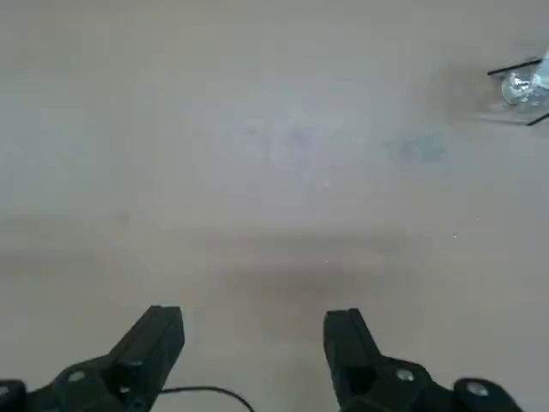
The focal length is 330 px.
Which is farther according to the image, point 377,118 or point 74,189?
point 74,189

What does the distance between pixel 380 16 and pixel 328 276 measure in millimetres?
471

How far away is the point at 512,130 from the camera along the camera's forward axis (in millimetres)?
580

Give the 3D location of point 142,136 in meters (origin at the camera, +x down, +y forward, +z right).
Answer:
(-0.134, 0.611, -0.248)

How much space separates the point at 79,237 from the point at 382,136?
601 mm

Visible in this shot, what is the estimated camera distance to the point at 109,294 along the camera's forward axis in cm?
64.7

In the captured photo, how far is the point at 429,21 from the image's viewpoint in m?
0.57

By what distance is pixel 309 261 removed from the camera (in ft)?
2.04

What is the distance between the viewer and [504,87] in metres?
0.57

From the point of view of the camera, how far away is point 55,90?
0.61 meters

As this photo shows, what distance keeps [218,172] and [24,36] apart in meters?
0.43

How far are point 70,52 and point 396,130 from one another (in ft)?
1.99

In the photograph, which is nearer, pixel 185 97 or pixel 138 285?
pixel 185 97

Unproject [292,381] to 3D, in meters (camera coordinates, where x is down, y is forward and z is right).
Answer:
(0.337, 0.647, 0.031)

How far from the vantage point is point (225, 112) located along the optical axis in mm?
599

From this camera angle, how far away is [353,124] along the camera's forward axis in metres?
0.59

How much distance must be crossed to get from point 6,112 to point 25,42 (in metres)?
0.13

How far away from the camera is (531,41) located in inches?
22.17

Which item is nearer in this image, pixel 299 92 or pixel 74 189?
pixel 299 92

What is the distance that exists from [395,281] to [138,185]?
0.51 meters

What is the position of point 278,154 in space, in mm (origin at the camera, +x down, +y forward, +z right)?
(-101, 603, 2)
